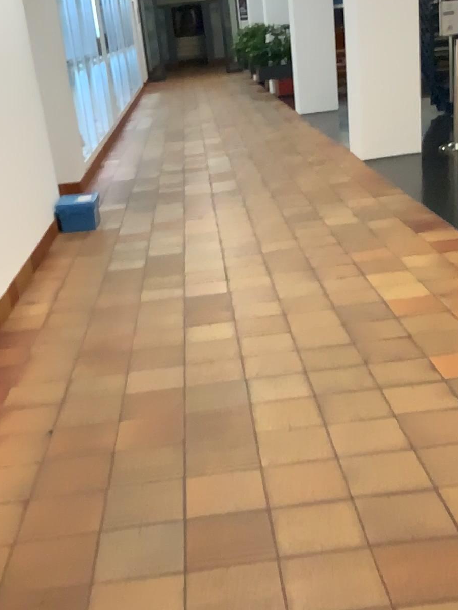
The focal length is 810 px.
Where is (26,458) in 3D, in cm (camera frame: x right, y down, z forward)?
(-72, 55, 288)

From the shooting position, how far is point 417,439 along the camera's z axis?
2672 mm

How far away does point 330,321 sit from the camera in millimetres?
3816

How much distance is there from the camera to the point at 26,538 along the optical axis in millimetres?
2383

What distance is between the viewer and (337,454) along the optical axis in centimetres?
265

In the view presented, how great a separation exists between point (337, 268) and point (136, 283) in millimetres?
1171

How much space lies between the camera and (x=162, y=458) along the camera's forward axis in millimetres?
2761

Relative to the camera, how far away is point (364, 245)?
195 inches

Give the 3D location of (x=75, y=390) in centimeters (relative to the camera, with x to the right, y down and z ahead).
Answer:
(-64, 36, 340)

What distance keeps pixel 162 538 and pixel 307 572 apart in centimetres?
46

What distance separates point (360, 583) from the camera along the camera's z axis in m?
2.01

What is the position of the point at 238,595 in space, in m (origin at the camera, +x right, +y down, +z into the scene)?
(0.02, 0.74, 2.02)

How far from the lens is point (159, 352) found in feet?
12.1

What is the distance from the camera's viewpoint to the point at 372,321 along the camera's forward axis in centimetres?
375
